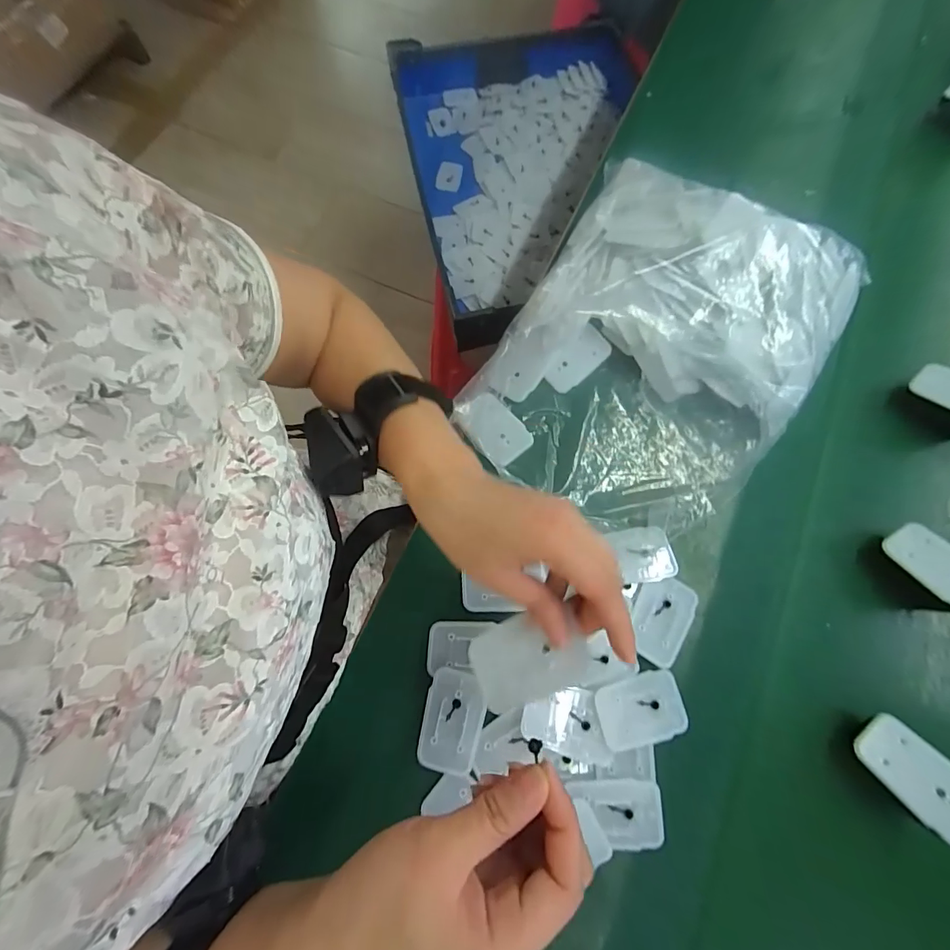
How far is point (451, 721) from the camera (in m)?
0.32
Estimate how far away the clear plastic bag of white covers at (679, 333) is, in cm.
38.4
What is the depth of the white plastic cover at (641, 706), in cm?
31.8
